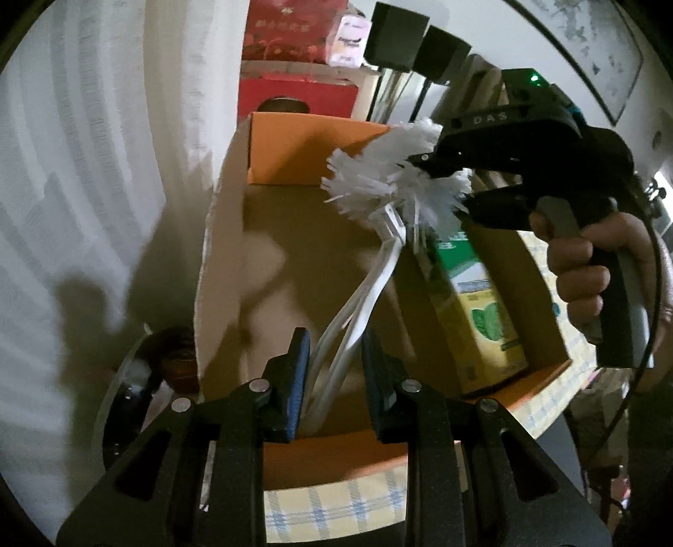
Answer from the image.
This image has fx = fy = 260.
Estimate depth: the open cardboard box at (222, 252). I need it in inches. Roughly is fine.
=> 6 in.
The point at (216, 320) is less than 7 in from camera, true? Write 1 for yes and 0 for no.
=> 1
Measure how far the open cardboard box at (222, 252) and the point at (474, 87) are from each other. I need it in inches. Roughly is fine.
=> 50 in.
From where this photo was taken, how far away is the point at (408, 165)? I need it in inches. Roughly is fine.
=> 7 in.
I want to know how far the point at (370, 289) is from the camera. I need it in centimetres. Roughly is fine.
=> 12 cm.
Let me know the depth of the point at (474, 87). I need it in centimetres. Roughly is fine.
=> 82 cm.
